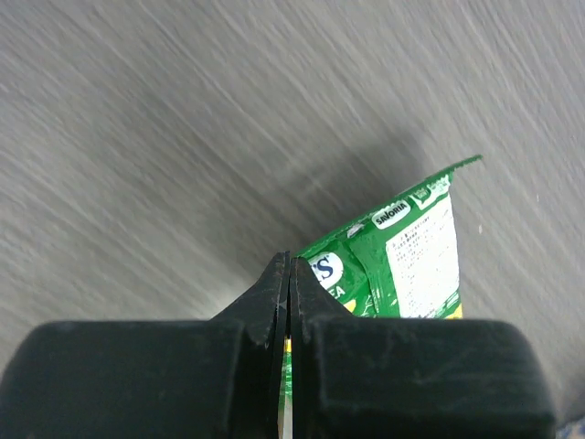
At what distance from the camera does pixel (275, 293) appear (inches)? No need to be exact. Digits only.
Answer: 4
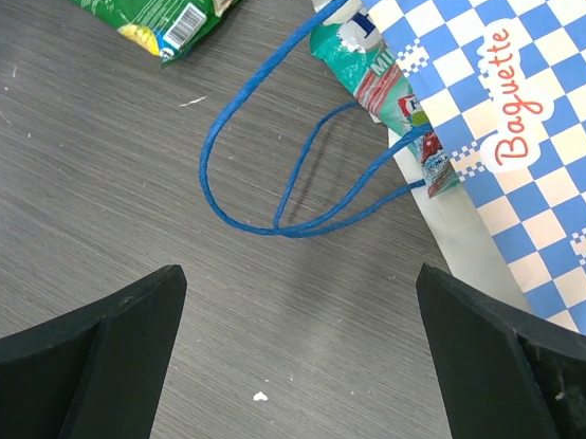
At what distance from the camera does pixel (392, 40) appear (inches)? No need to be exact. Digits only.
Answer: 7
